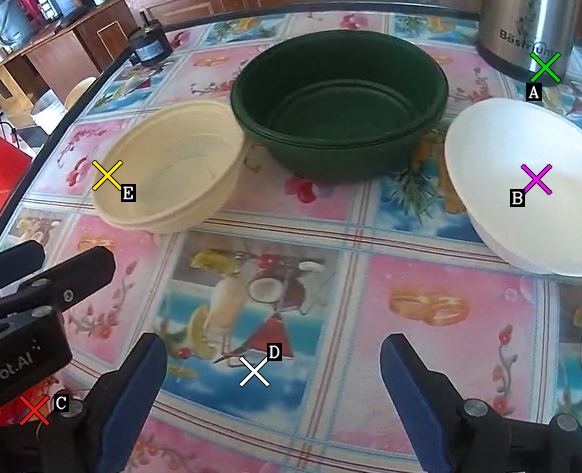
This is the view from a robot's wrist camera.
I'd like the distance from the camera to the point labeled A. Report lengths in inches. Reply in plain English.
Roughly 10.7 in.
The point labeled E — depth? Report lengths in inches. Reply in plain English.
10.8 in.
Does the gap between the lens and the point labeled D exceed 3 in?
yep
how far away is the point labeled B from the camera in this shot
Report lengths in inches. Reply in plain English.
Depth: 9.3 in.
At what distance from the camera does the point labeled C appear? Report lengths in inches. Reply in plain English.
Maybe 8.2 in.
